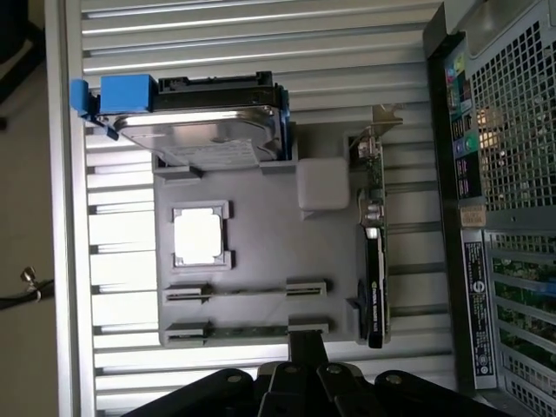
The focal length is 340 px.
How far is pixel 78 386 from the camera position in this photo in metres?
0.34

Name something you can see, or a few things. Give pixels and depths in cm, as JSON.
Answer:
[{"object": "tall green expansion card", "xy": [373, 252], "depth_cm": 24.8}, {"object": "ram", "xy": [248, 330], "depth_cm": 32.1}, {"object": "grey parts holder", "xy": [261, 252], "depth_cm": 32.4}, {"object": "processor", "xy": [198, 236], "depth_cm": 31.4}, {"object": "silver hard drive", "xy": [201, 130], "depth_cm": 20.0}]

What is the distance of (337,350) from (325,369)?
237 millimetres

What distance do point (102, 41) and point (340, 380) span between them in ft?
1.29

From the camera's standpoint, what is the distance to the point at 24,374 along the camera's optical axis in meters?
1.27

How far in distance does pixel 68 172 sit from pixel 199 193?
0.14 meters

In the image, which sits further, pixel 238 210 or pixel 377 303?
pixel 238 210

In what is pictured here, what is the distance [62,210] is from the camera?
0.34 m

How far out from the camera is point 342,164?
187mm

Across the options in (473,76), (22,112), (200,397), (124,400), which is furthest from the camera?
(22,112)

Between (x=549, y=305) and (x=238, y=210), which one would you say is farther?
(x=238, y=210)

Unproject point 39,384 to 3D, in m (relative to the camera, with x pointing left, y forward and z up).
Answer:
(0.890, 1.265, -0.643)

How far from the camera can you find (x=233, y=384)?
3.87 inches

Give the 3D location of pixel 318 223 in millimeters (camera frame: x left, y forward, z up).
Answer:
(-39, 323, -10)

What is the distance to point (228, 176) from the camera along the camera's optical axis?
328 mm

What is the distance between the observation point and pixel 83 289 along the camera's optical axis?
0.34 m

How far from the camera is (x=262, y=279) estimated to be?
0.32 meters

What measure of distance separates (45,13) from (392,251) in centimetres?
43.2
